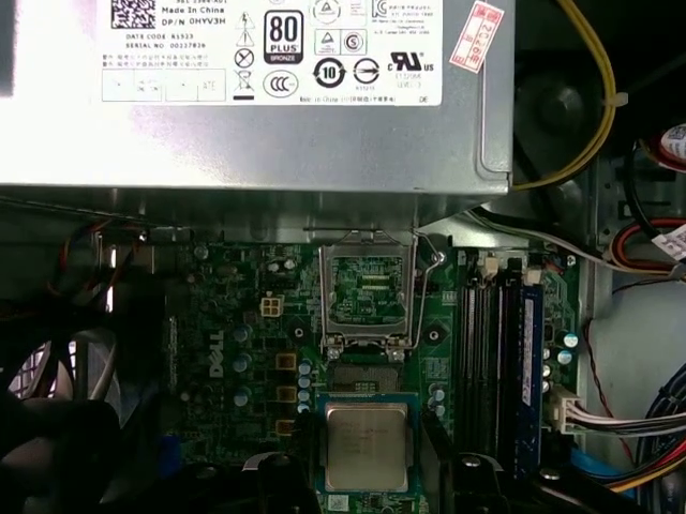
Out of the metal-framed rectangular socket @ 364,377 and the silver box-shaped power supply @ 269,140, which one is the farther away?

The metal-framed rectangular socket, by depth.

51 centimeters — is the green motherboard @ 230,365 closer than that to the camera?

Yes.

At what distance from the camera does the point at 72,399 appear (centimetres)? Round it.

14 centimeters or so.

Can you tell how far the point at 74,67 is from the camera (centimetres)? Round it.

About 9 centimeters from the camera.

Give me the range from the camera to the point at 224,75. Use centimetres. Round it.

9 centimeters or so.

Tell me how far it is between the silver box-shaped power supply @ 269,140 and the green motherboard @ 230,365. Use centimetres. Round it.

Close to 17 centimeters.

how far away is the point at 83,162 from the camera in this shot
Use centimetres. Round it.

Looks like 9 centimeters.

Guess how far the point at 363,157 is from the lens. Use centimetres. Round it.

9 centimeters, roughly.

